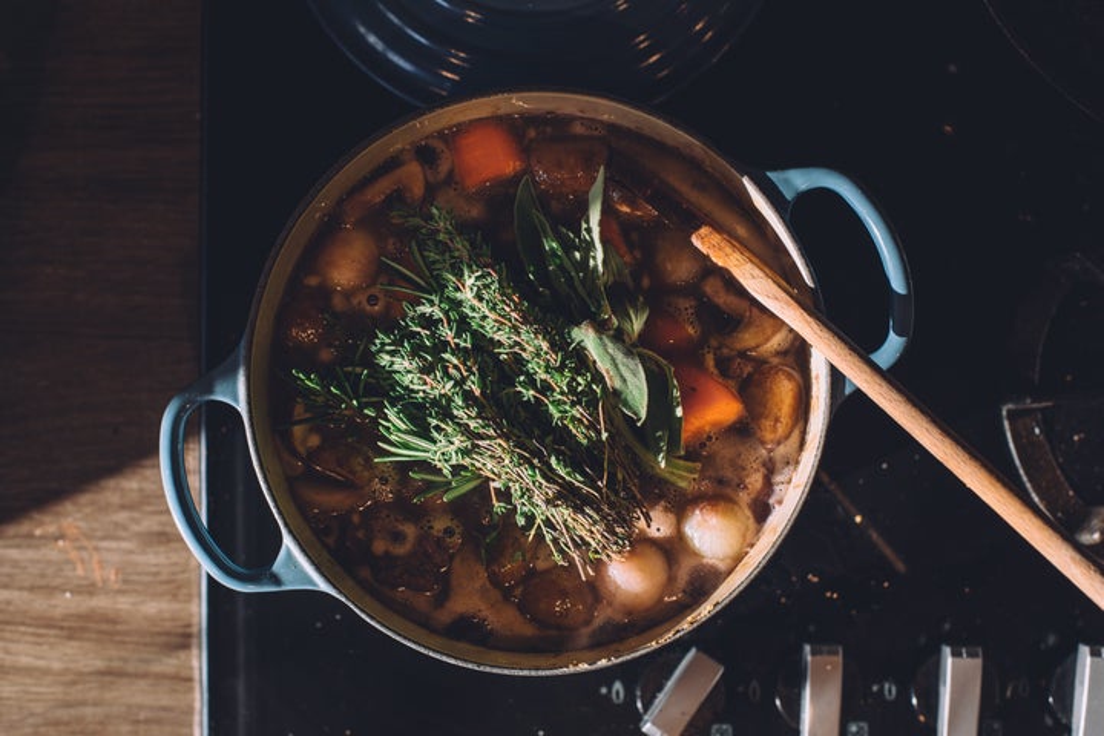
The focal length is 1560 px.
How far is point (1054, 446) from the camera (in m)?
0.702
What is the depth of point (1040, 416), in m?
0.701
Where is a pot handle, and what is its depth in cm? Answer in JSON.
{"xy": [183, 492], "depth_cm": 64.4}
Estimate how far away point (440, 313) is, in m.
0.624
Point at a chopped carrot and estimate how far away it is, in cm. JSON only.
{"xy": [706, 402], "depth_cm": 66.1}
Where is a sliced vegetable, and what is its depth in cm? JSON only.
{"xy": [385, 187], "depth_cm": 67.4}
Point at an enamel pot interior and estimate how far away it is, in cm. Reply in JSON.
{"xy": [695, 189], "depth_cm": 68.0}
